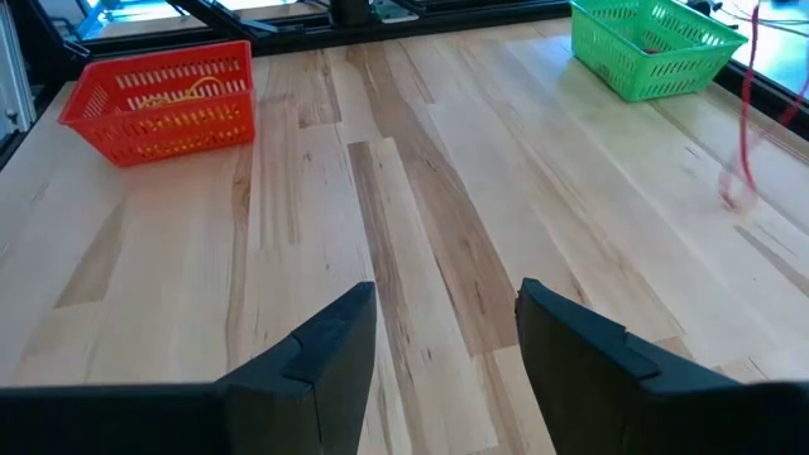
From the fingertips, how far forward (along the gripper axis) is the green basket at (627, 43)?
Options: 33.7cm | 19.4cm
33.7cm

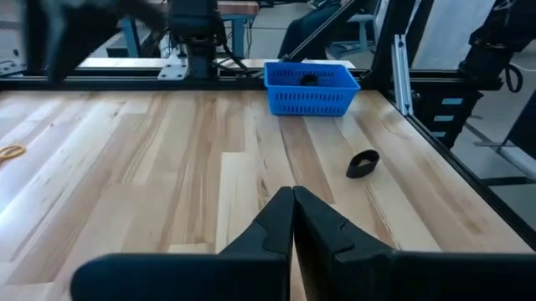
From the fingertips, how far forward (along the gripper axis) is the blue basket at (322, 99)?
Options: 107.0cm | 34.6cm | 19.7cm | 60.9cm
34.6cm

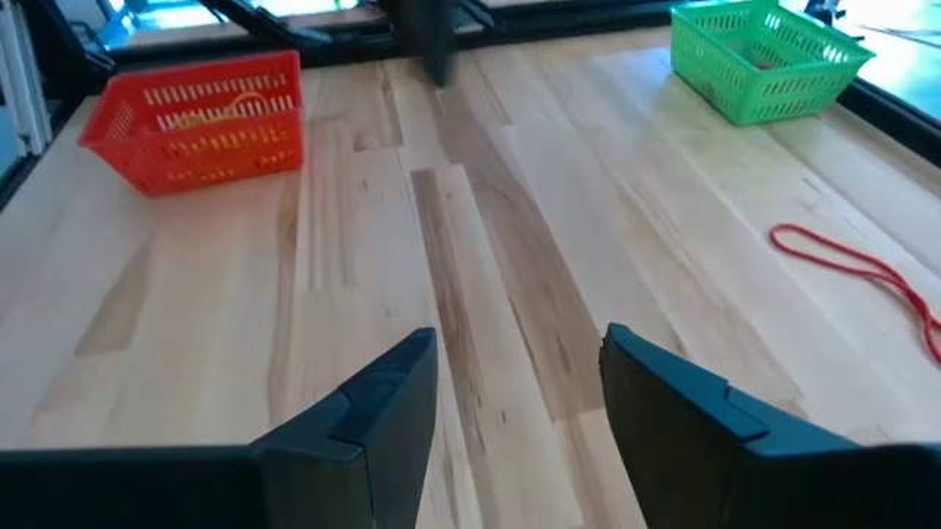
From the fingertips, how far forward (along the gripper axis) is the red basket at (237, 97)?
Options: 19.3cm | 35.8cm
35.8cm

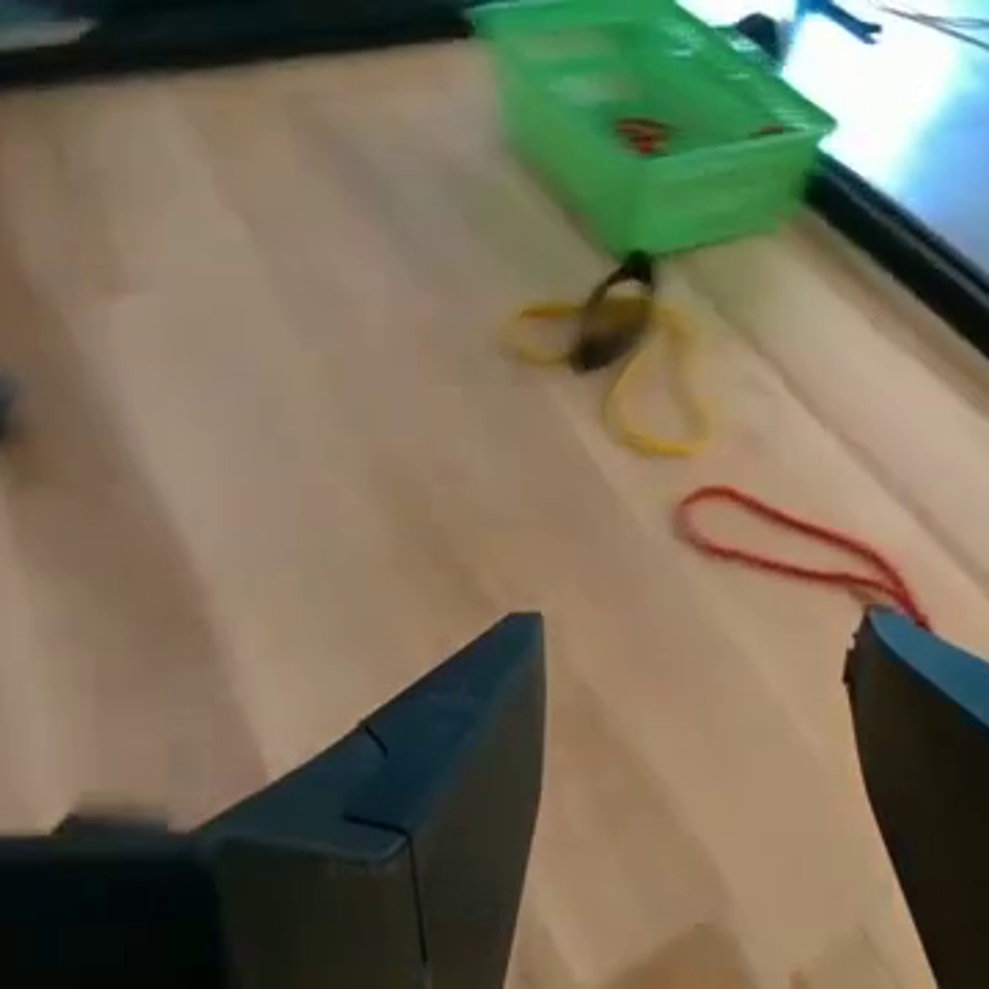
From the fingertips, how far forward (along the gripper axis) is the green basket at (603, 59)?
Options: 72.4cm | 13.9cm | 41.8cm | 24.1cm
41.8cm

